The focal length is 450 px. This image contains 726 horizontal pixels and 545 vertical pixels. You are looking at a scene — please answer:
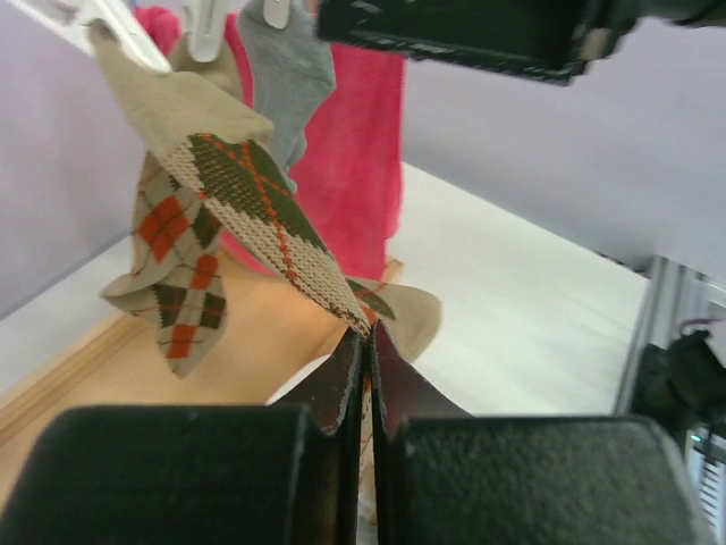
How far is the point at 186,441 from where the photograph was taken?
0.108ft

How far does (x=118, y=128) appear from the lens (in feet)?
1.961

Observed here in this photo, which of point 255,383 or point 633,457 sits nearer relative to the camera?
point 633,457

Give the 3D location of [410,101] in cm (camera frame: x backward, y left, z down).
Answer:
(-83.2, -7.6, -32.3)

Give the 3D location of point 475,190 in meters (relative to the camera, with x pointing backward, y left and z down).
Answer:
(-0.877, -0.210, -0.166)

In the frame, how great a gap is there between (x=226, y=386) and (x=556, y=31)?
0.499m

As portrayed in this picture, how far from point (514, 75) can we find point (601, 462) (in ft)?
0.432

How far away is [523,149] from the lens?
0.776m

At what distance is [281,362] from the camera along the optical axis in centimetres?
55.3

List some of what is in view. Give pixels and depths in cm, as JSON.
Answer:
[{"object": "argyle sock", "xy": [255, 204], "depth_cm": 13.7}]

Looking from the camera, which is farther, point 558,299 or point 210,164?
point 558,299

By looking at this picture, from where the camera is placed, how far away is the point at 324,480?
0.164 feet

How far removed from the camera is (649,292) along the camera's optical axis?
700mm

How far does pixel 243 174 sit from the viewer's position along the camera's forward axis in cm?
14.1

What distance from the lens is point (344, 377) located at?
3.85 inches

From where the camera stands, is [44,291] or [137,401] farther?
[44,291]

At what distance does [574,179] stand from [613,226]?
0.361 feet

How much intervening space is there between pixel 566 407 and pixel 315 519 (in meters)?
0.593
